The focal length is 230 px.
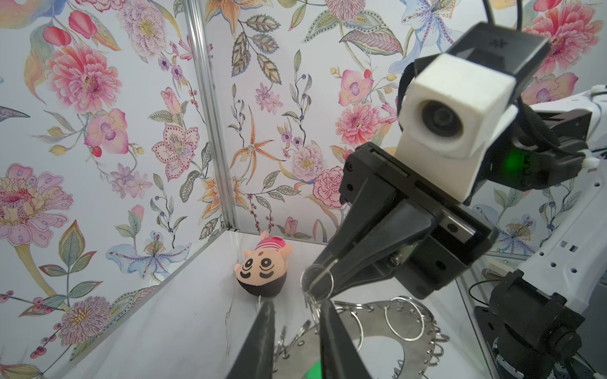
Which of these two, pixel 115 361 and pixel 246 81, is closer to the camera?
pixel 115 361

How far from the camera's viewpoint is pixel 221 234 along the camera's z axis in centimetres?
79.6

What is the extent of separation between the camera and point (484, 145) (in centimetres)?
10.5

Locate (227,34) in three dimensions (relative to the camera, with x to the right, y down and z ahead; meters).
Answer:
(-0.230, -0.437, 0.665)

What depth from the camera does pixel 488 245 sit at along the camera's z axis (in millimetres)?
133

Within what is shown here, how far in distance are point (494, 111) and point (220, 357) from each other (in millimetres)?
515

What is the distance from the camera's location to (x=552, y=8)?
45.6cm

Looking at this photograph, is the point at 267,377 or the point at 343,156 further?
the point at 343,156

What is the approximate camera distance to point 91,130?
1.530 ft

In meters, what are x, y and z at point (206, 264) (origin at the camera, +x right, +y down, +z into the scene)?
(-0.286, 0.204, 0.661)

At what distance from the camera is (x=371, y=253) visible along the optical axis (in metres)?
0.130

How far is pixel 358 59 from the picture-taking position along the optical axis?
0.583 meters

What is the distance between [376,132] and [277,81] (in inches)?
12.54

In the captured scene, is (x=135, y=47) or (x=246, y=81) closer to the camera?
(x=135, y=47)

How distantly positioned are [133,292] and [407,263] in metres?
0.684

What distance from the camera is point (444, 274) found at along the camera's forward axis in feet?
0.504

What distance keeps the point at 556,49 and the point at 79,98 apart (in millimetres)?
978
